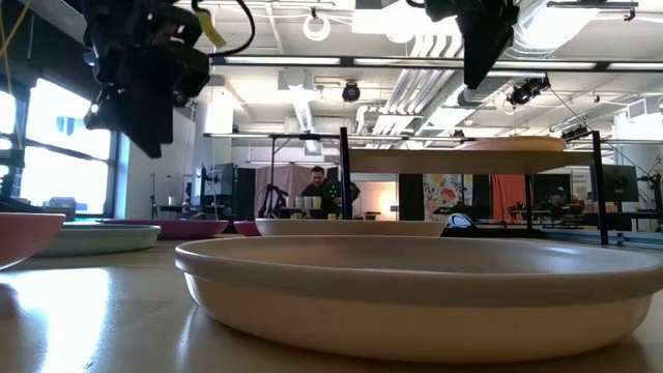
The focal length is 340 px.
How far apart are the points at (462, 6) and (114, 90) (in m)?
0.433
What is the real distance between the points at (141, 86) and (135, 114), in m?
0.050
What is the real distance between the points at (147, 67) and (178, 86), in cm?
9.0
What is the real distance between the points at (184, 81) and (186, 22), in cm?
11.0
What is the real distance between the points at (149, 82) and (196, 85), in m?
0.082
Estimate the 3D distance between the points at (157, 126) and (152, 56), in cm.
6.5
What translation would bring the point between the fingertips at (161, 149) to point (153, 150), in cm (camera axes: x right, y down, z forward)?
-1.1, 0.0, 0.8
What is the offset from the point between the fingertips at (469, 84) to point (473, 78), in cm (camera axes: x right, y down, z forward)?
-0.2, -0.2, -1.8
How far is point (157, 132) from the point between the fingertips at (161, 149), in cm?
2.2
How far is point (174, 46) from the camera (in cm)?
36.1
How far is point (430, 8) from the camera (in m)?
0.438
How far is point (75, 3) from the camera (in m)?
0.371
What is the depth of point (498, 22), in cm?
38.1
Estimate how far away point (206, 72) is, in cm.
38.3
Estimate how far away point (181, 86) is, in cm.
40.0
